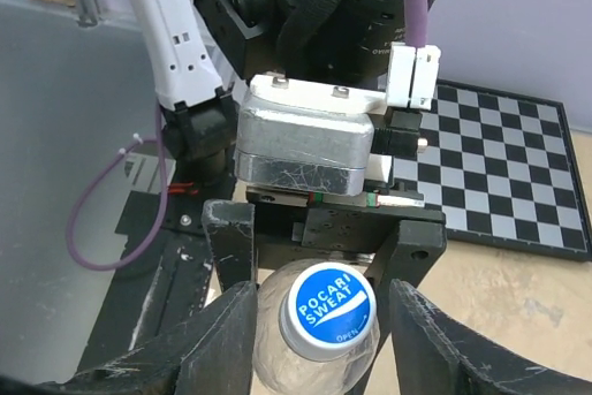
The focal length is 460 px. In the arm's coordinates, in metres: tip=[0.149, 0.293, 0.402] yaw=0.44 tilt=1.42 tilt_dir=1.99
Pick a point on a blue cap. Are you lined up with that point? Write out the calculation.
Blue cap: at (329, 306)
Where the gripper would land if lowered straight down: (322, 290)
Offset right in the picture ≈ 0.002 m
Offset up in the picture ≈ -0.005 m
Picture right, in the arm's axes = (cos(yaw), sin(yaw)) = (cos(0.44), sin(0.44)) = (0.905, 0.426)
Picture up, in the arm's axes = (-sin(yaw), cos(yaw)) = (-0.426, 0.905)
Move = offset right × picture right + offset up × picture up = 0.002 × (0.905, 0.426) + (-0.005) × (-0.426, 0.905) = (0.004, -0.004) m
Goal = tip + move = (0.149, 0.293) + (0.004, -0.004) = (0.153, 0.289) m
Distance to move = √(0.004² + (-0.004)²) = 0.006 m
Lined up (within 0.02 m)? 0.006 < 0.02, so yes
